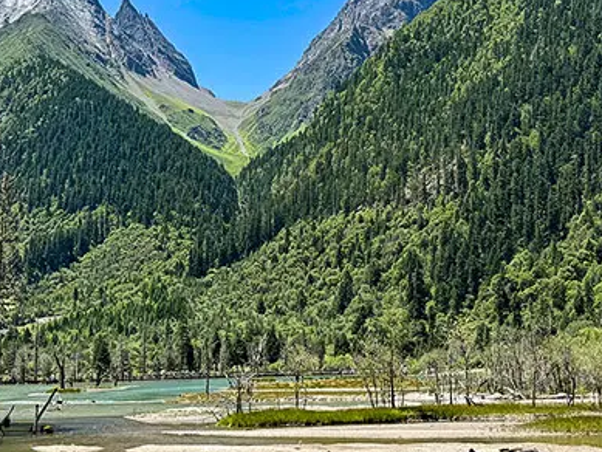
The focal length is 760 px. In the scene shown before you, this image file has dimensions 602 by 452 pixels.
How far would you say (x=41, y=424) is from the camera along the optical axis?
2690 inches

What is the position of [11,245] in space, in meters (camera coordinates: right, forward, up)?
(-23.06, 60.55, -1.57)

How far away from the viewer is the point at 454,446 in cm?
5247

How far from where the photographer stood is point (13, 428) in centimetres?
6588

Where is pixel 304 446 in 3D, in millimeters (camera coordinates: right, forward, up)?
(205, 54503, -15836)

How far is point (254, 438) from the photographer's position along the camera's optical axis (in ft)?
204

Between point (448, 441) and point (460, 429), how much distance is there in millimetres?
13310

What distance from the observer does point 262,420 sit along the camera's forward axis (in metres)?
78.4

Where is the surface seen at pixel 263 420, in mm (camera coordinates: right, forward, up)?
(-3854, 78368, -20058)

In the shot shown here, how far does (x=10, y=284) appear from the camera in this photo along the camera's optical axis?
59.7m

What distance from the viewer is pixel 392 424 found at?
254 ft

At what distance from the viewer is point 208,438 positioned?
62.4 metres

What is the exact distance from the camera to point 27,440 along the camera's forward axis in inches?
2167
